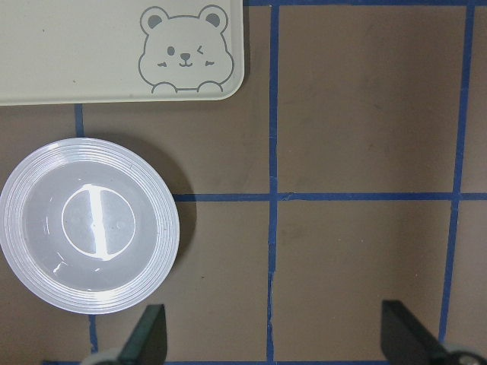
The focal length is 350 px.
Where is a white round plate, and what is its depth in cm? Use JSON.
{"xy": [88, 225], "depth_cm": 45.7}
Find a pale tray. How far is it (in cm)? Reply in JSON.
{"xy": [75, 52], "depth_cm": 42.8}
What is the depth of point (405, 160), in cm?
45.3
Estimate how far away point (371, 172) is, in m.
0.455
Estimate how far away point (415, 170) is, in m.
0.455
